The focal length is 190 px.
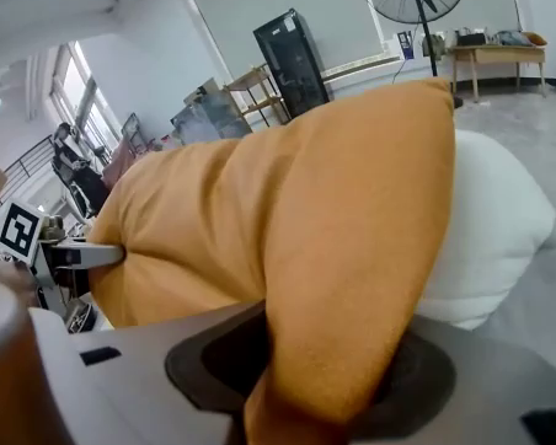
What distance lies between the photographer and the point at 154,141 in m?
2.257

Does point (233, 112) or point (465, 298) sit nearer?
point (465, 298)

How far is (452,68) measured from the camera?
0.905 metres

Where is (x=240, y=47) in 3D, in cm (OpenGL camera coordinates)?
(-52.0, 199.5, -165.3)

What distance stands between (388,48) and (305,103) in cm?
112.8

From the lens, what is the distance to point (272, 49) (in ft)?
3.796

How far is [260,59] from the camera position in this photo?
170.9 centimetres

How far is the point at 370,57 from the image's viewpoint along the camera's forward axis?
1337 millimetres

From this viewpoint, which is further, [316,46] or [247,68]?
[247,68]

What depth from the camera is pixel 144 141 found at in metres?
2.635

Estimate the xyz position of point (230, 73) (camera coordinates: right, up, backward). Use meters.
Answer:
(-0.652, 1.818, -1.911)

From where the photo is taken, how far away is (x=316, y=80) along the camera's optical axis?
1234mm

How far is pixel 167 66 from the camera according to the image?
72.28 inches

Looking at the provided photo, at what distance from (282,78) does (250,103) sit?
96.1 centimetres

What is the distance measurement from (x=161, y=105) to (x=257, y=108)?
2.067 metres

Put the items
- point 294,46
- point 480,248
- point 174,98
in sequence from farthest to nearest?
point 174,98
point 294,46
point 480,248

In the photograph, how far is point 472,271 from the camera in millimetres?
100

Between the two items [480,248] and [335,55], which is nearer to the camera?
[480,248]

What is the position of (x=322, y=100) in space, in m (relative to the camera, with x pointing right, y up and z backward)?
(0.345, 1.025, -1.333)

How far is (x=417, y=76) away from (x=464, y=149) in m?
2.019

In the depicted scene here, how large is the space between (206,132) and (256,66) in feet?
3.228

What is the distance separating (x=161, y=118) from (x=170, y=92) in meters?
0.470

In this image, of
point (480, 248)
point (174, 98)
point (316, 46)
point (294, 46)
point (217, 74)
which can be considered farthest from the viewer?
point (174, 98)
